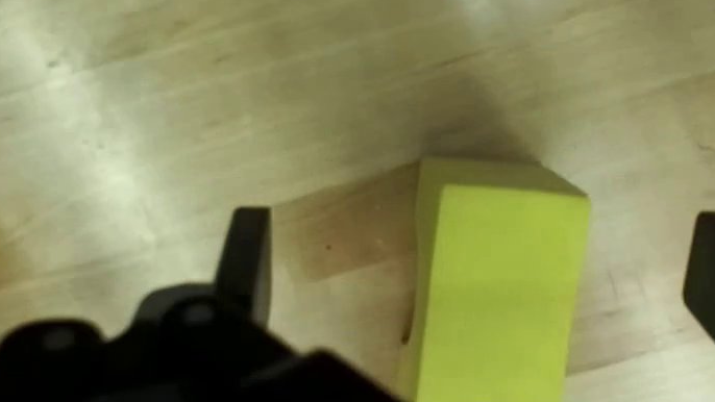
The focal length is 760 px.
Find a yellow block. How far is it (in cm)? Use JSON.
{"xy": [500, 214], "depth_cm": 18.2}
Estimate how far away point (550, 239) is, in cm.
18.4
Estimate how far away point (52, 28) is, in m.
0.209
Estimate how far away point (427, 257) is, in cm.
19.0
